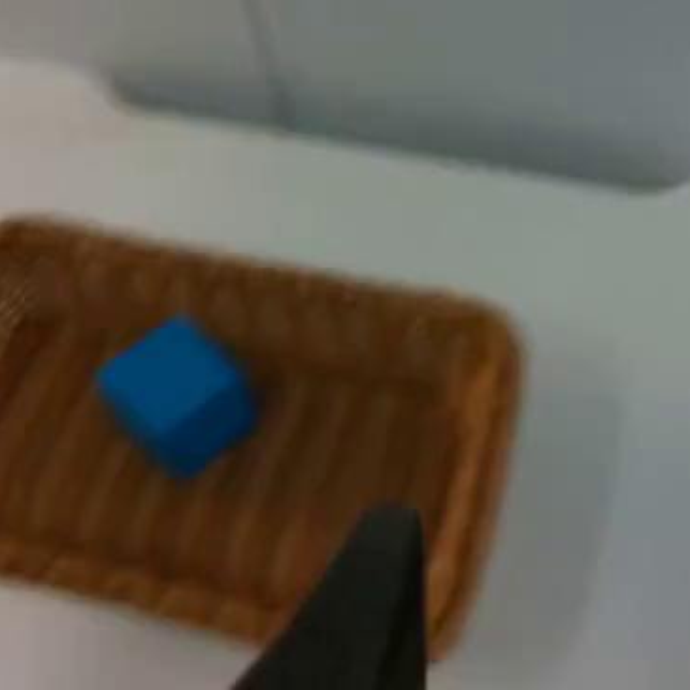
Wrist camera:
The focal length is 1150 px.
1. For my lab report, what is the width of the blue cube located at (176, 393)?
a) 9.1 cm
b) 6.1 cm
b
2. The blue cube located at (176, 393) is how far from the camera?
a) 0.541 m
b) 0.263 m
a
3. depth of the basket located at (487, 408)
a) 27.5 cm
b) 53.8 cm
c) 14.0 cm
b
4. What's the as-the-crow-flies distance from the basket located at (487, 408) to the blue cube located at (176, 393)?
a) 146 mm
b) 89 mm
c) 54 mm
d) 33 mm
a
